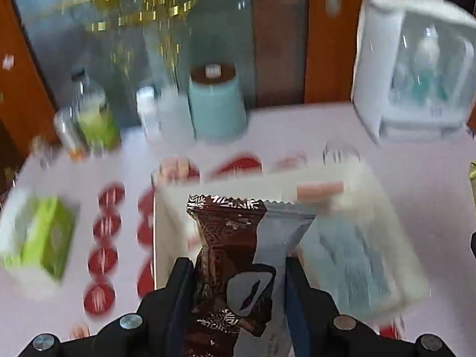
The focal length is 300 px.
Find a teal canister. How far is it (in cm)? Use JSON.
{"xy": [217, 100], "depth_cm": 53.4}
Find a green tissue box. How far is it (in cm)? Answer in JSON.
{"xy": [41, 235], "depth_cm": 39.5}
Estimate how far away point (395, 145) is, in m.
0.565
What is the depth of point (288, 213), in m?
0.112
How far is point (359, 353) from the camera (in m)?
0.061
